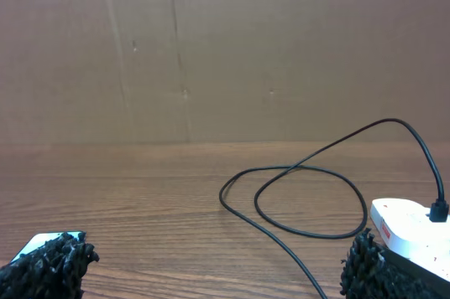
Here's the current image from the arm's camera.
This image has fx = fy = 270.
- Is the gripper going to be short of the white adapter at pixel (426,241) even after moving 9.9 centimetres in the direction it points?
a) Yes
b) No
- a)
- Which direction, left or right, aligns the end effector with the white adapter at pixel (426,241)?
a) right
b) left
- a)
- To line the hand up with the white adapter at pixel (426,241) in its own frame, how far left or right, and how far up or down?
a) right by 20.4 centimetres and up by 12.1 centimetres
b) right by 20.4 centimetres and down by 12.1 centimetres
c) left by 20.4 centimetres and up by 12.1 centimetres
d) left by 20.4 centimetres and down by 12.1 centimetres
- b)
